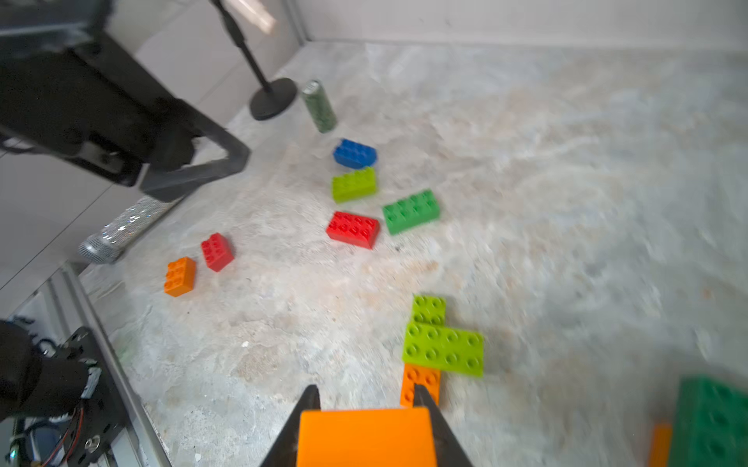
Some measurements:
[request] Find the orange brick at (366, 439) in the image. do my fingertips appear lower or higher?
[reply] The fingertips are higher in the image.
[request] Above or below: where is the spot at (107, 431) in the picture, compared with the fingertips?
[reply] The spot at (107, 431) appears below the fingertips in the picture.
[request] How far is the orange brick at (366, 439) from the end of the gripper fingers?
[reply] That's about 2.8 centimeters.
